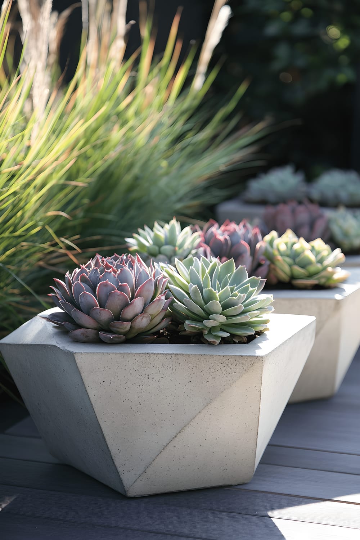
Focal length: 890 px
width of the rosette of leaves @ [112, 301] in scene: 15.2 cm.
width (the pale green succulent @ [217, 299]): 15.9 cm.
